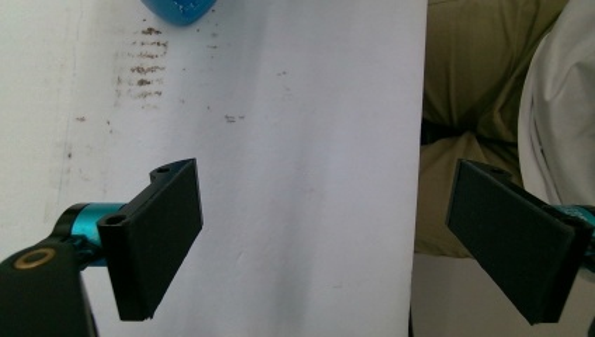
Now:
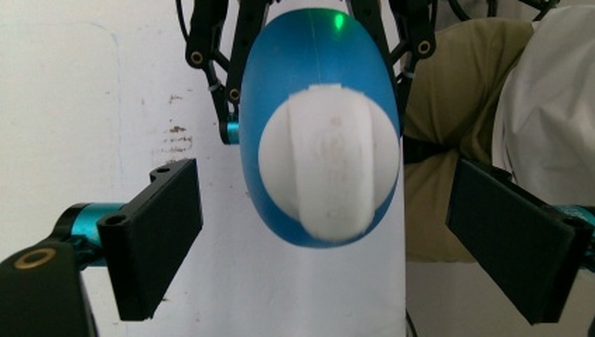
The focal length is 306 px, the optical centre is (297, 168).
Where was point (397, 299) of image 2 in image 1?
[404, 271]
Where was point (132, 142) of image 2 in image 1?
[93, 41]
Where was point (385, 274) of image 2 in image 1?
[390, 236]
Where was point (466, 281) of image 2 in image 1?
[464, 303]
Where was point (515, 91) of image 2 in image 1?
[550, 55]
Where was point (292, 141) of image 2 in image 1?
moved
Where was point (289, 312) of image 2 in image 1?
[263, 274]
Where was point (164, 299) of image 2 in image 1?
hidden
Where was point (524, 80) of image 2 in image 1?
[561, 43]
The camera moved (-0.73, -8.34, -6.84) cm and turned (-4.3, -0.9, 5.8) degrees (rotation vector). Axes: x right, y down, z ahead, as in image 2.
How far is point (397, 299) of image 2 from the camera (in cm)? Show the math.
Match in image 1: (404, 271)
Lens distortion: small
With the camera's turn undone = (404, 271) rotated by (4.3, 0.9, -5.8) degrees = (416, 235)
Shift in y = 235 - 299 = -64 px
Pixels from centre = 235 - 168 = 67 px
Depth = (focal length * move down - pixels from centre * move ahead) / shift = (306 * (-8.34) - 67 * (-6.84)) / (-64) = (-2552.04 - (-458.28)) / (-64) = -2093.76 / (-64) = 32.7 cm
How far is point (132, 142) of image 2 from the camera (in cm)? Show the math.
Match in image 1: (93, 41)
Lens distortion: small
With the camera's turn undone = (93, 41) rotated by (4.3, 0.9, -5.8) degrees = (80, 37)
Shift in y = 37 - 142 = -105 px
Pixels from centre = 37 - 168 = -131 px
Depth = (focal length * move down - pixels from centre * move ahead) / shift = (306 * (-8.34) - (-131) * (-6.84)) / (-105) = (-2552.04 - 896.04) / (-105) = -3448.08 / (-105) = 32.8 cm
